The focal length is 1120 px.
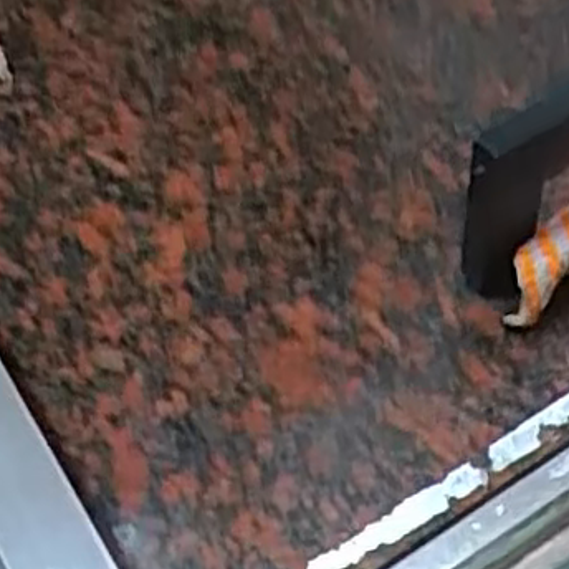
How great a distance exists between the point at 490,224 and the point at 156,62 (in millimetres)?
196

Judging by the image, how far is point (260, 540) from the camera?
16.89 inches

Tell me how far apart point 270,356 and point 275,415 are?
2.8cm

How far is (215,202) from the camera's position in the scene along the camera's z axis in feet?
1.77

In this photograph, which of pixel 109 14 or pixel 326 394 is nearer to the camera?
pixel 326 394

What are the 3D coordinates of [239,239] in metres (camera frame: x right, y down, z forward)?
(-0.021, -0.021, 0.527)

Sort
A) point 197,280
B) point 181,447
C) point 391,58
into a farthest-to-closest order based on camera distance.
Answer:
point 391,58, point 197,280, point 181,447

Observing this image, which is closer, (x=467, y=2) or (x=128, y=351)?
(x=128, y=351)

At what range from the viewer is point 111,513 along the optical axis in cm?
44.1

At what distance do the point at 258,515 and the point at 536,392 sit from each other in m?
0.13

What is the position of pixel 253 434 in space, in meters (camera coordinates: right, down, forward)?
(-0.013, 0.062, 0.461)

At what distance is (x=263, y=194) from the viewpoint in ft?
1.81

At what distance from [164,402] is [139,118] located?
0.17 m

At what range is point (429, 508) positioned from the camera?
43.5cm

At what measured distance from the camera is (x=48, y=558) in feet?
1.35

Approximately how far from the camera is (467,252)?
0.50 metres

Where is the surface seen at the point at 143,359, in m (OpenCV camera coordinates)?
(-0.060, 0.032, 0.483)

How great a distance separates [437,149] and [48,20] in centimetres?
22.3

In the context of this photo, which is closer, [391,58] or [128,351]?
[128,351]

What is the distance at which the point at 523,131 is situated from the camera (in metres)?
0.46

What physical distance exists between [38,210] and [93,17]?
140 millimetres

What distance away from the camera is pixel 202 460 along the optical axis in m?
0.45

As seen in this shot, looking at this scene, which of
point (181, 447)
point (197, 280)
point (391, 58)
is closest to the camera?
point (181, 447)
